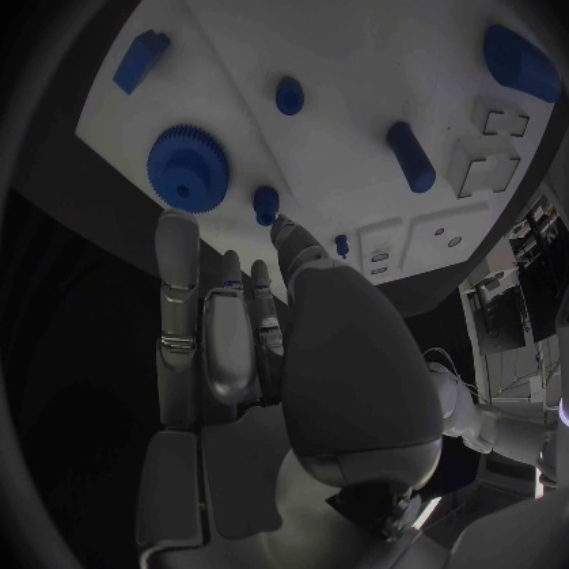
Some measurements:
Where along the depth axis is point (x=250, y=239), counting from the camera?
19.7 centimeters
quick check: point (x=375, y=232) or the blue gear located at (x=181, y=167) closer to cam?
the blue gear located at (x=181, y=167)
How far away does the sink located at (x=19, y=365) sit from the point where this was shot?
This photo doesn't show any sink.
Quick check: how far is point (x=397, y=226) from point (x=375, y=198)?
4.4 centimeters
